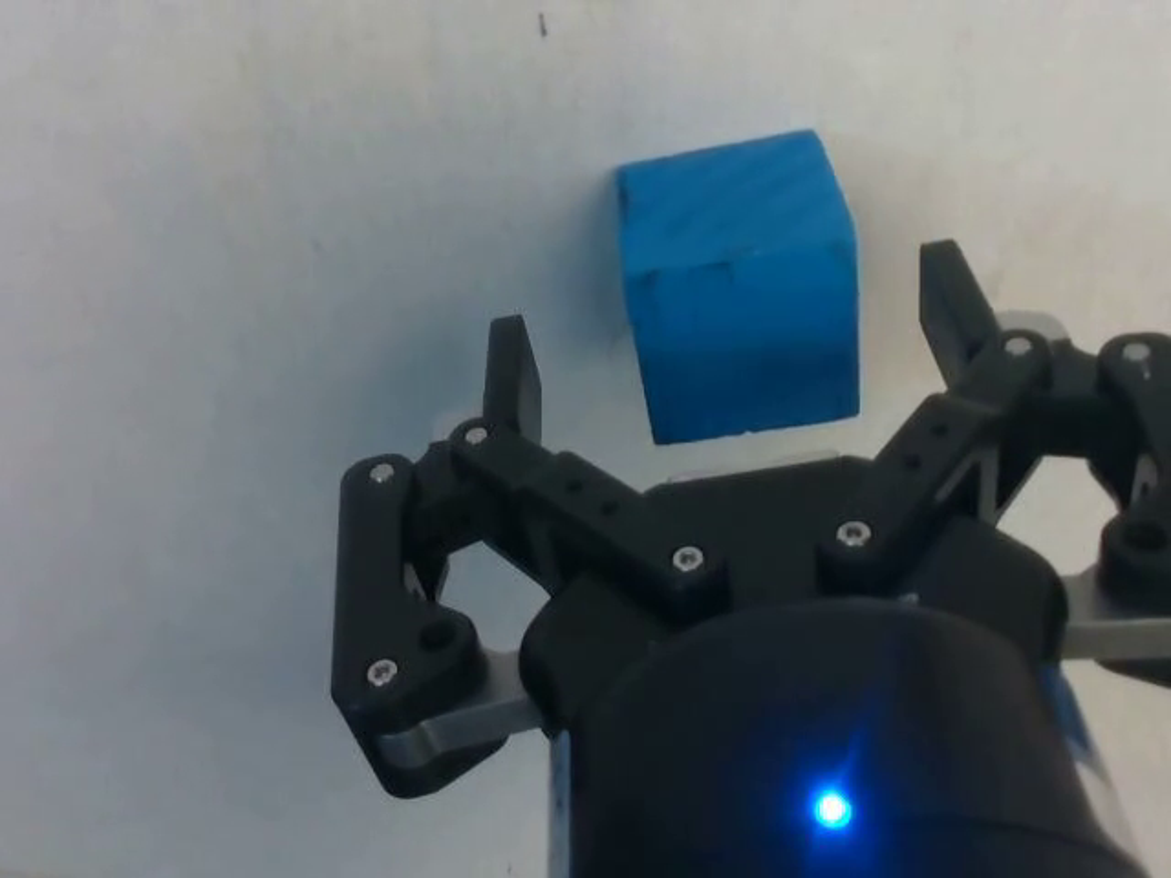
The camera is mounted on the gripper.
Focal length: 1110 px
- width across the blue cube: 4.8 cm
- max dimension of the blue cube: 6.8 cm
